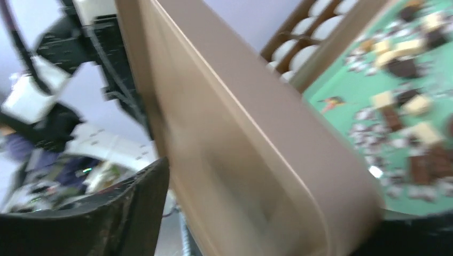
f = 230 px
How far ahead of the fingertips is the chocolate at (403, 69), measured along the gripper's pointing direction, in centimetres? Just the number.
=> 22.2
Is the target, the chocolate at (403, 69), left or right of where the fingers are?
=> right
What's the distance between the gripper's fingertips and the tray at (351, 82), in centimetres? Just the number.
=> 39.8
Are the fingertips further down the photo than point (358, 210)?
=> no
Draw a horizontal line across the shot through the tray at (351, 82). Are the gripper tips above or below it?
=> below
